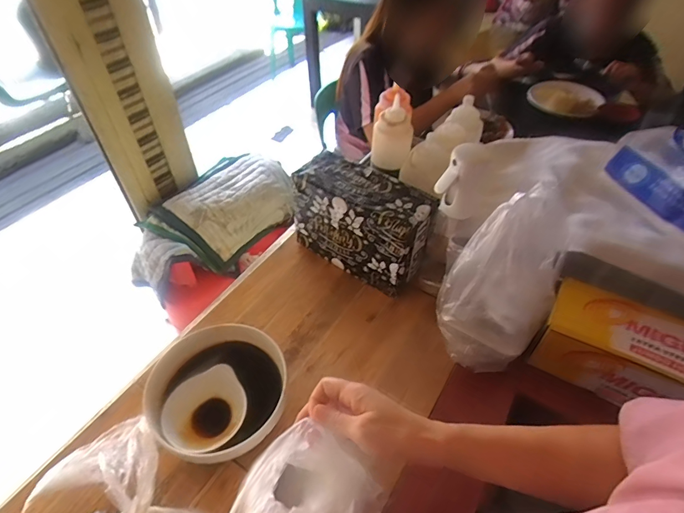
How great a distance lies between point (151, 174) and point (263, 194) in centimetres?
34.1

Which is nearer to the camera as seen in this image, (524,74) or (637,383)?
(637,383)

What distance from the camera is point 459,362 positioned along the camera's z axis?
628 millimetres

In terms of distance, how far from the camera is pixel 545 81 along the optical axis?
136.9 cm

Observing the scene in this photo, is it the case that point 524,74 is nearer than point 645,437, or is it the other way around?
point 645,437

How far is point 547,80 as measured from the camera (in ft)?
4.474

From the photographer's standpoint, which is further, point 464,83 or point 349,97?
point 349,97

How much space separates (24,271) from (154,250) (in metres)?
1.168

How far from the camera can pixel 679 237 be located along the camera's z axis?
56.3 centimetres

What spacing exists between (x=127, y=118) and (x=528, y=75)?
4.174ft

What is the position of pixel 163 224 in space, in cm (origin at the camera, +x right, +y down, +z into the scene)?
(-53.0, -9.6, 120.5)

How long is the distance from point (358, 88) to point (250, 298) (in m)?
0.769

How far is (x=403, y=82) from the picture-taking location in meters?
1.458

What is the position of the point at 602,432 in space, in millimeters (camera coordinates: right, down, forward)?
(247, 167, 384)

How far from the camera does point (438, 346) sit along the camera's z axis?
2.196ft

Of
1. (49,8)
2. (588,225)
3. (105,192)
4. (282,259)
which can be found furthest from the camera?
(105,192)

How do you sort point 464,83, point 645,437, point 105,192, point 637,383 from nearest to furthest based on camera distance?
point 645,437, point 637,383, point 464,83, point 105,192

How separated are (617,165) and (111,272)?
2.090 metres

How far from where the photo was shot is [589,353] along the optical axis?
55.9 cm

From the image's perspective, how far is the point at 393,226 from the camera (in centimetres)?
61.2

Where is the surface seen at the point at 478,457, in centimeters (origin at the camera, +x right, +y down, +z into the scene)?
(12.4, 18.4, 36.9)

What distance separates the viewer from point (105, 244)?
1932 millimetres

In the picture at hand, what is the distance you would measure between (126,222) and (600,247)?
197.4 centimetres
